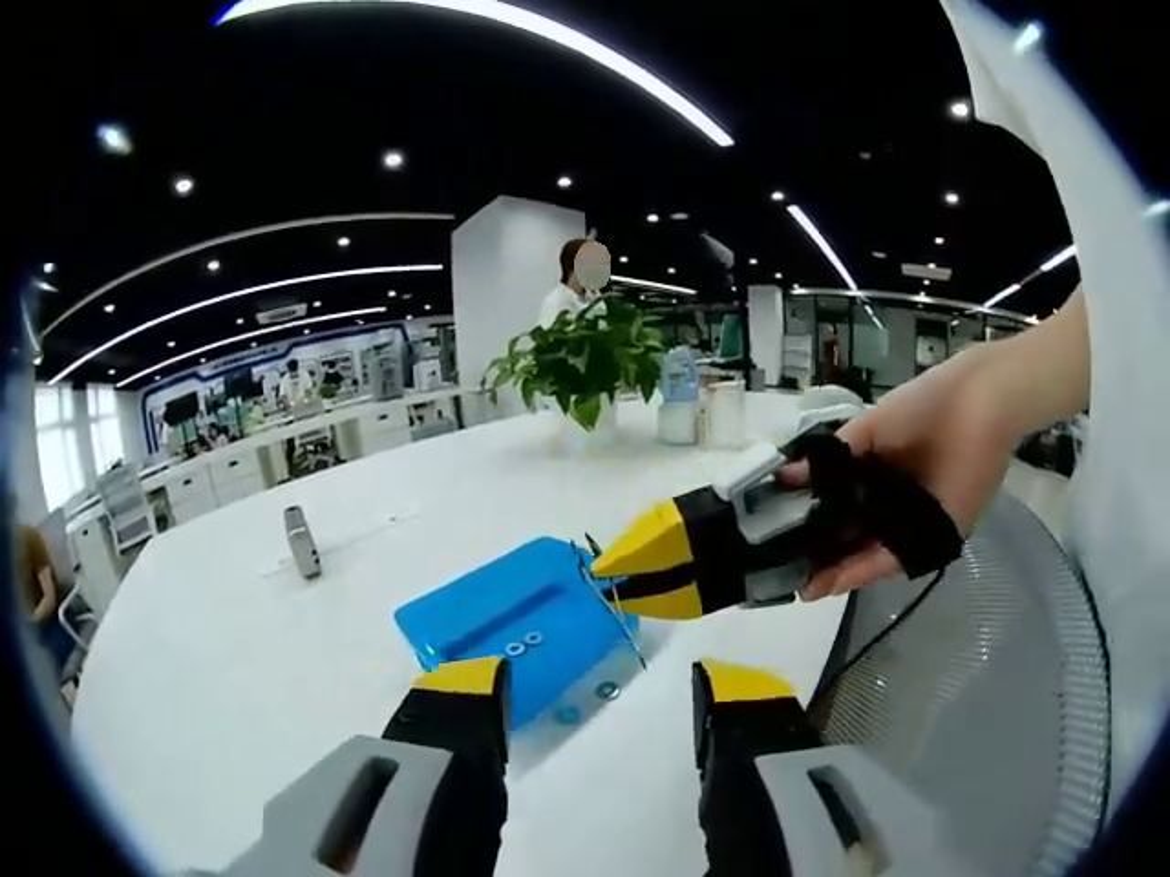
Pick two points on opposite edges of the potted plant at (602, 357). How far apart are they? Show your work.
Physical size ≈ 31.9 cm
Edge pixels: (523, 399), (656, 330)
Size in pixels = √((656 − 523)² + (399 − 330)²) = 150 px
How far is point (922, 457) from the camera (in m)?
0.12
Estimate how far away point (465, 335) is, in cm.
316.4
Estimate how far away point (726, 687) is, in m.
0.08
